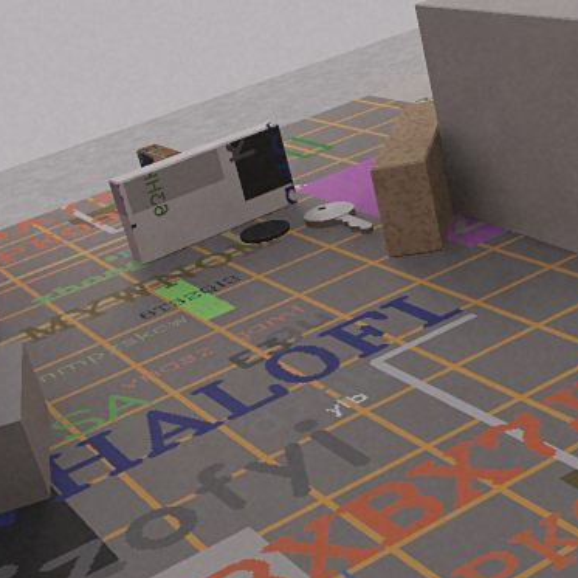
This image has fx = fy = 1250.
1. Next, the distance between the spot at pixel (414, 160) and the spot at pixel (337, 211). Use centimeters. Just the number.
8
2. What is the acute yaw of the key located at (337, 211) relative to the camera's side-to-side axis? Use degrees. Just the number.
72
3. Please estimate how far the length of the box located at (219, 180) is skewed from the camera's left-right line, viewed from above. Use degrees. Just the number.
30
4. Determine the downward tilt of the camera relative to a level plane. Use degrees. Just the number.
21
